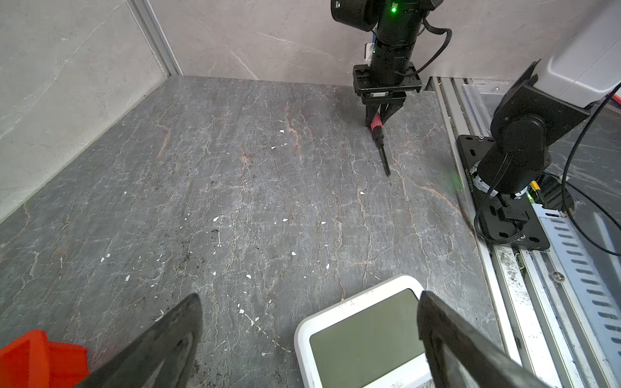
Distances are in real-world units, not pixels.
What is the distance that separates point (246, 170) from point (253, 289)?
0.191 metres

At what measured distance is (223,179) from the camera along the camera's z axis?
374 mm

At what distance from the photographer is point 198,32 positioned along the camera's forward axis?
0.568m

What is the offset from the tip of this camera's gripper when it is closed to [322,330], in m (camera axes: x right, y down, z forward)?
(0.012, 0.074, 0.104)

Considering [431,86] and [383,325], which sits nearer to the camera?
[383,325]

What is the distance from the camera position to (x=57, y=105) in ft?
1.379

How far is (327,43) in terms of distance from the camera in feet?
1.766

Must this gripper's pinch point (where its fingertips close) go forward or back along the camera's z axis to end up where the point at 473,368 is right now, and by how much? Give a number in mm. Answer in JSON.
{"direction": "back", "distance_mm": 34}

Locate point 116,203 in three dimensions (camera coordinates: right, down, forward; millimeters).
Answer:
(-315, 30, 353)

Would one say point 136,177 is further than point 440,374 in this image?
Yes

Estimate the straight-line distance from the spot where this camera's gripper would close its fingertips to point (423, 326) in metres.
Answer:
0.047

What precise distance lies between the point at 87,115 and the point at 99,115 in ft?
0.075

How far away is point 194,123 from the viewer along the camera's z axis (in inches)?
18.63

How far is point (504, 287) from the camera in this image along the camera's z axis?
0.257m

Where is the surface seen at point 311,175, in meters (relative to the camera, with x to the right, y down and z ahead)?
(0.002, -0.015, 0.369)

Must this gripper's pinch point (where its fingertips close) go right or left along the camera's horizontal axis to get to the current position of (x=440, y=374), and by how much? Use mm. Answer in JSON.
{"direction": "right", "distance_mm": 48}

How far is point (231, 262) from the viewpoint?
0.286m

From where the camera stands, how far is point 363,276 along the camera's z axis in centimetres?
26.7

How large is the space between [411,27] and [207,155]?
377 millimetres

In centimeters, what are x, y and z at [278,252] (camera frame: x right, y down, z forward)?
(-4.2, 8.5, 29.1)

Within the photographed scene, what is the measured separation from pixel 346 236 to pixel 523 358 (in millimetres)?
208

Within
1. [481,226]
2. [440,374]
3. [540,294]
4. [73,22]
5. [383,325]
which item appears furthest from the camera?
[73,22]

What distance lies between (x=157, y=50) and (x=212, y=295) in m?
0.655

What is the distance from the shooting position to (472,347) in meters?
0.063

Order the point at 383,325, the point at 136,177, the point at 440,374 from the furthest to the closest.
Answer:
the point at 136,177
the point at 383,325
the point at 440,374

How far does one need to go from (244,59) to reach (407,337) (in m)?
0.661
